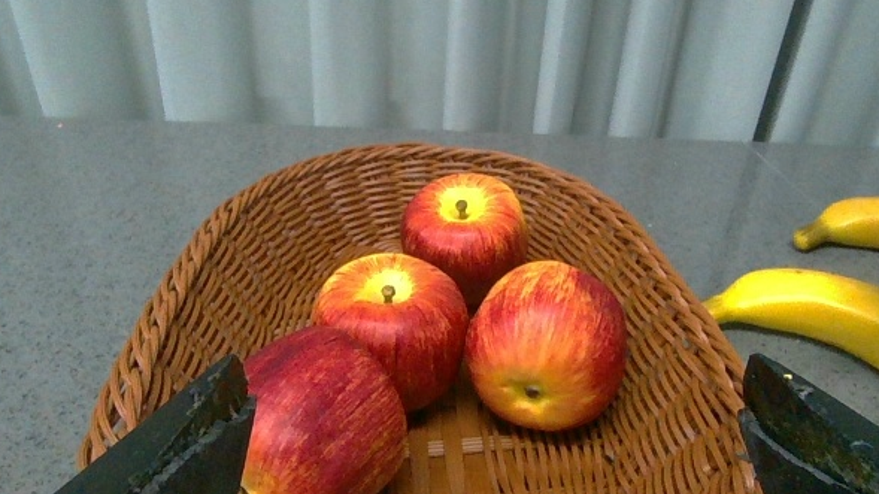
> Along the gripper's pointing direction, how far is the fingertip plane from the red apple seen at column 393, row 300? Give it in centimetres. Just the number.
12.8
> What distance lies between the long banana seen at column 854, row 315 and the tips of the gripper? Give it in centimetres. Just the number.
31.7
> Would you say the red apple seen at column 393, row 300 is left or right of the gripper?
left
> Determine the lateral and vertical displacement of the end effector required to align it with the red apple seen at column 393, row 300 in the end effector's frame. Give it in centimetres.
left: 2.5, down: 7.9
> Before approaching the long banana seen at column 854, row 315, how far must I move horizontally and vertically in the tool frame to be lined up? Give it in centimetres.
right: 22.5, down: 13.0
